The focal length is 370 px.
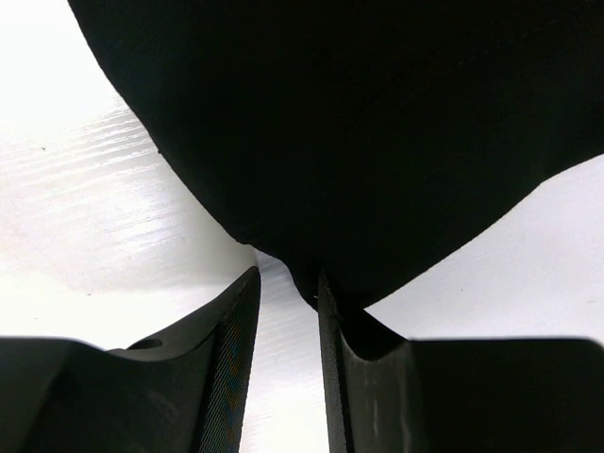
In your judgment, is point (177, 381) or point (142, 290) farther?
point (142, 290)

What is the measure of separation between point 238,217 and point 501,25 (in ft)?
0.331

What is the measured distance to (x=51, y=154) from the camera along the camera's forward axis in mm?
111

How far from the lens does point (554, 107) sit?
0.125 m

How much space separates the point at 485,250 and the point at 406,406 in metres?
0.153

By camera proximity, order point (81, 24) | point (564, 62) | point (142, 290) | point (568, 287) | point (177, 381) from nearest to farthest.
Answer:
point (177, 381) < point (81, 24) < point (564, 62) < point (142, 290) < point (568, 287)

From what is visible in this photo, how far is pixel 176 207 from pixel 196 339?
6.3 cm

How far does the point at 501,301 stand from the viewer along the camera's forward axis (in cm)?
19.2

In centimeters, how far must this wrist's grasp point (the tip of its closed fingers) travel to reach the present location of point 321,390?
9.6

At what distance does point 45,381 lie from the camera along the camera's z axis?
32 mm

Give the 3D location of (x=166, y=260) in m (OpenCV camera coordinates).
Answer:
(-0.051, 0.011, 0.140)

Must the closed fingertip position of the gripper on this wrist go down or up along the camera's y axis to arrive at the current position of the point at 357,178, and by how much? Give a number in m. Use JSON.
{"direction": "up", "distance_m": 0.034}

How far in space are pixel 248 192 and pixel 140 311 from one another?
73 mm

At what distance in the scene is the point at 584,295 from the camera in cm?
20.3

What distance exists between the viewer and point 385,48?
106mm

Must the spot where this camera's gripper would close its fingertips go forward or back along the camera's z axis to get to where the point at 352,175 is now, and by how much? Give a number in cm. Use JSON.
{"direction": "back", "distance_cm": 2.4}

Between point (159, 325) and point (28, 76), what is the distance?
0.102 m

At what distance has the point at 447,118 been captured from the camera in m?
0.120

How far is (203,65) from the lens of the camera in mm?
100

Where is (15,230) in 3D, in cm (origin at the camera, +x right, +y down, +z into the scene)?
(-9.6, 0.0, 12.2)

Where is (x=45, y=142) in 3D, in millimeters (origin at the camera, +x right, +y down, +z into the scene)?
(-76, -26, 109)

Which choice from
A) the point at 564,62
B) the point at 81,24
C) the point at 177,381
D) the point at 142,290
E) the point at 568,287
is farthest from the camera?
the point at 568,287

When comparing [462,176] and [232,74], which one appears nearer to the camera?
[232,74]

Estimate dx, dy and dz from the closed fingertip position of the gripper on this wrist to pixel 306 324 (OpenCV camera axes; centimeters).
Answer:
(0.8, 2.8, 2.5)

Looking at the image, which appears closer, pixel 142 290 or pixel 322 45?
pixel 322 45

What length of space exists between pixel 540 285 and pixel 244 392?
162 mm

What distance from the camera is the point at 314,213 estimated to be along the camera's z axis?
131 mm
